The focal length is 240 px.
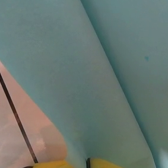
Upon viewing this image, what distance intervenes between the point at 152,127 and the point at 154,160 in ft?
0.053

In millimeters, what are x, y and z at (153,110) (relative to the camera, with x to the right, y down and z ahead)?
(28, 11, 94)

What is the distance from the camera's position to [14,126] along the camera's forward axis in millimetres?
152

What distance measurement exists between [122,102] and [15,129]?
0.086m

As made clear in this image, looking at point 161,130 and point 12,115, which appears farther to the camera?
point 12,115

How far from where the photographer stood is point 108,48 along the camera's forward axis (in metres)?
0.096

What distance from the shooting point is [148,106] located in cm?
9.5

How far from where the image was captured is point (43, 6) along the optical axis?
98mm

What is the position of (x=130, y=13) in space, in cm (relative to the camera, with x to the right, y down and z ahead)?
(1.7, -2.6, 8.6)

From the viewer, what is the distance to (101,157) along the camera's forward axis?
0.106 meters

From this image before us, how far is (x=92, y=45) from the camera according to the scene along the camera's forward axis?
0.314ft

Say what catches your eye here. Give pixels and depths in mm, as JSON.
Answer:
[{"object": "paper", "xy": [160, 43], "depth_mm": 84}]

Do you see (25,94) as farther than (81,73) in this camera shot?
Yes

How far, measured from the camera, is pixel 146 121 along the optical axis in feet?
0.320

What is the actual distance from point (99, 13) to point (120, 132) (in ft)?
0.164

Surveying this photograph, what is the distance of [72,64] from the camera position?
0.101 m

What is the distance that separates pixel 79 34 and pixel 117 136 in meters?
0.046
